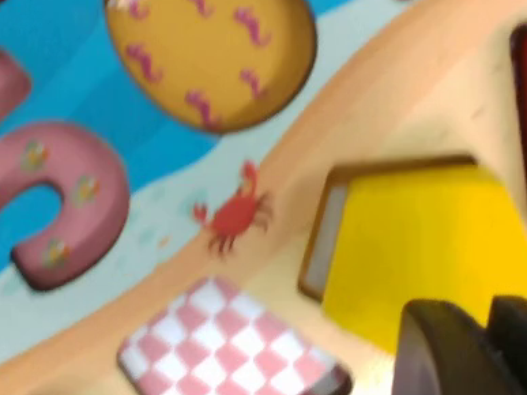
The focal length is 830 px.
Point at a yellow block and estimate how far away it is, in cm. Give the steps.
Pixel: (430, 232)
Opposite edges: (329, 279), (521, 224)
Span in pixels = √((521 − 329)² + (279 − 224)²) = 200 px
Real span ≈ 3.1 cm
Depth = focal length × real span / span in pixels = 830 × 3.1 / 200 = 12.9 cm
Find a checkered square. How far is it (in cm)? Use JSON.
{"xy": [228, 377], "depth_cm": 15.0}
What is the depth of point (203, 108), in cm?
13.6
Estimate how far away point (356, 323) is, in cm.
13.5
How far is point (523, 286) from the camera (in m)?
0.133
